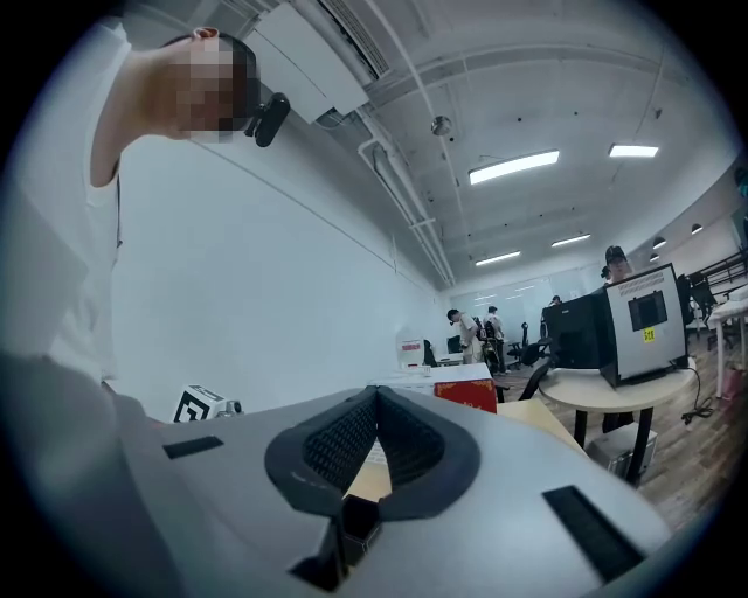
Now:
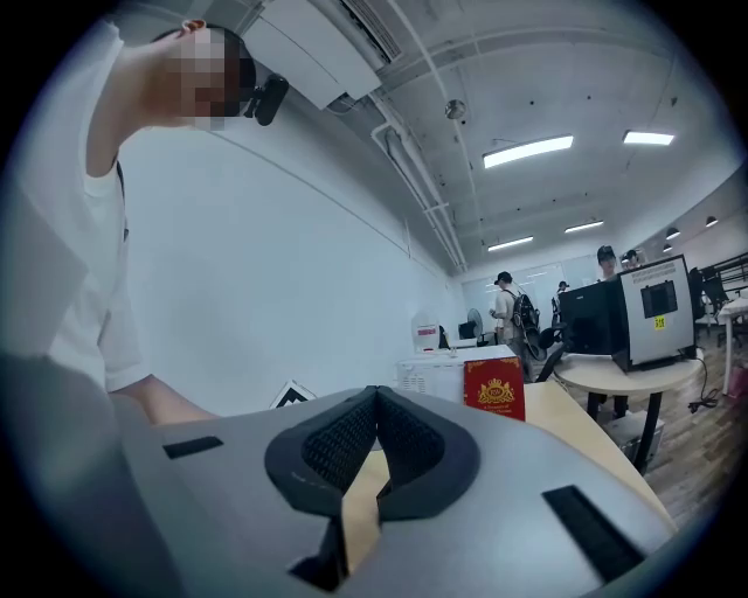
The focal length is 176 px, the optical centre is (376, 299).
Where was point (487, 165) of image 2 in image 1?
[474, 181]
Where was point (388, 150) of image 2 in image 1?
[375, 165]
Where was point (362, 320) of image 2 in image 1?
[342, 336]
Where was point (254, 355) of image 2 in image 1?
[225, 370]
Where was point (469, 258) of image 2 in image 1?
[457, 273]
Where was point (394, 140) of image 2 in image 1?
[381, 156]
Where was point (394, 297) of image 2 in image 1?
[377, 312]
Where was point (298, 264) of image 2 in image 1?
[275, 279]
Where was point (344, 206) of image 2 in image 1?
[327, 220]
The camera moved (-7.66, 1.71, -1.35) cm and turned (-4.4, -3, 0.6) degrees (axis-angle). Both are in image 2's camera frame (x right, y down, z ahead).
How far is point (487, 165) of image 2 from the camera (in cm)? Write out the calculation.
Same point in image 1: (474, 181)
Lens distortion: too large to triangulate
Depth by eye ≈ 156.6 cm
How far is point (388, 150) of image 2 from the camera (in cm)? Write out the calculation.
Same point in image 1: (375, 165)
Lens distortion: too large to triangulate
Depth by eye ≈ 140.9 cm
